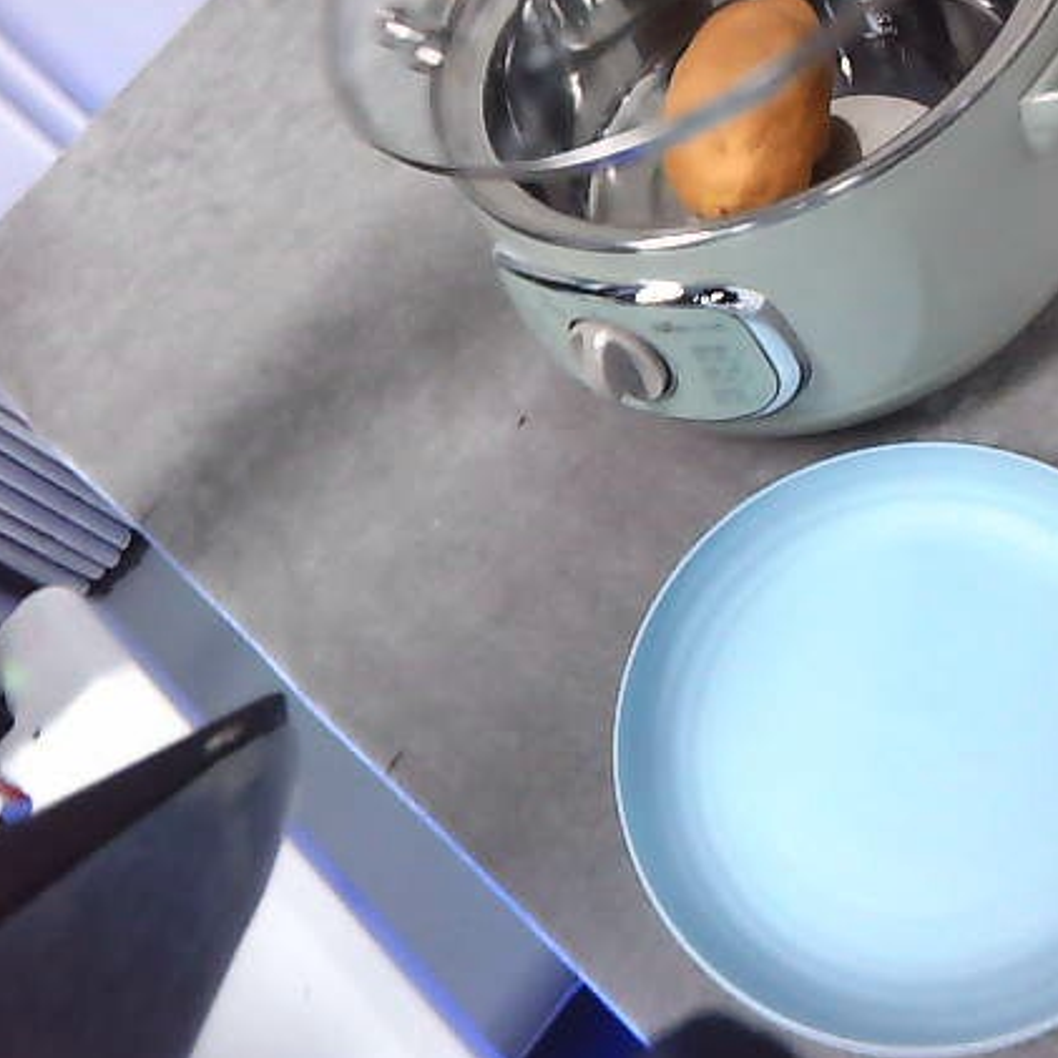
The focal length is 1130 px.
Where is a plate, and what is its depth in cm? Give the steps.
Position in the image: (868, 667)
Endpoints: (789, 1027), (1037, 464)
Apparent span = √((1037 − 789)² + (1027 − 464)²) = 615 px
Physical span ≈ 20.0 cm
Distance = focal length × physical span / apparent span = 1130 × 20.0 / 615 = 36.7 cm
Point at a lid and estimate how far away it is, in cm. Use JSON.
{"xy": [506, 43], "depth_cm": 44.8}
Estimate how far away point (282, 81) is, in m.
0.719
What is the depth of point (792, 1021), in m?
0.343
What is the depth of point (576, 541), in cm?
47.8
